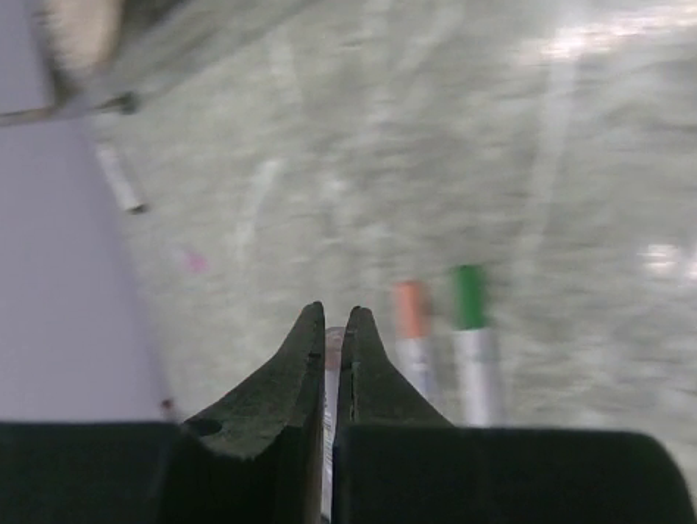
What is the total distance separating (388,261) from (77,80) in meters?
0.338

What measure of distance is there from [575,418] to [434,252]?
103 mm

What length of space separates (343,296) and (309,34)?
0.163 metres

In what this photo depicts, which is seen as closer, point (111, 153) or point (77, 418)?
point (111, 153)

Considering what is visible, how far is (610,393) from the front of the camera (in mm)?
238

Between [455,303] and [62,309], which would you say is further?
[62,309]

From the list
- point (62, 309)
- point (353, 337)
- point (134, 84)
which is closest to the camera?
point (353, 337)

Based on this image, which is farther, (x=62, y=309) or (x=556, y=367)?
(x=62, y=309)

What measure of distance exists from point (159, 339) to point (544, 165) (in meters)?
0.669

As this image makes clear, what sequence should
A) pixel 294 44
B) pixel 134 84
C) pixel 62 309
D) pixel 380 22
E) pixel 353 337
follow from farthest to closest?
pixel 62 309 → pixel 134 84 → pixel 294 44 → pixel 380 22 → pixel 353 337

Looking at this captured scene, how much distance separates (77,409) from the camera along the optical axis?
31.30 inches

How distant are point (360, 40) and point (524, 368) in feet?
0.599

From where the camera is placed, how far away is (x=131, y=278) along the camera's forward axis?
819 mm

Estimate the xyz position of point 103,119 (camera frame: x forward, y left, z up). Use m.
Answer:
(0.688, 0.293, 0.170)

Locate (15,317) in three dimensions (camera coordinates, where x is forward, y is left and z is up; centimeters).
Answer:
(74.7, 42.9, -7.1)

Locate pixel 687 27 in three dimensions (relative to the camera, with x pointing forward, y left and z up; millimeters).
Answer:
(174, -106, 73)

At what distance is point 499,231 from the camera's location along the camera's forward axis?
0.851 feet

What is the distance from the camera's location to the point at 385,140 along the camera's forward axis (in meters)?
0.301

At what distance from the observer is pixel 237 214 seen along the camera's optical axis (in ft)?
1.553

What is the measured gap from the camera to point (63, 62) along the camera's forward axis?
0.504m

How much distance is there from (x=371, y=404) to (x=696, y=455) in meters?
0.192

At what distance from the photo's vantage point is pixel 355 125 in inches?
12.52

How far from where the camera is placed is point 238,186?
455 millimetres
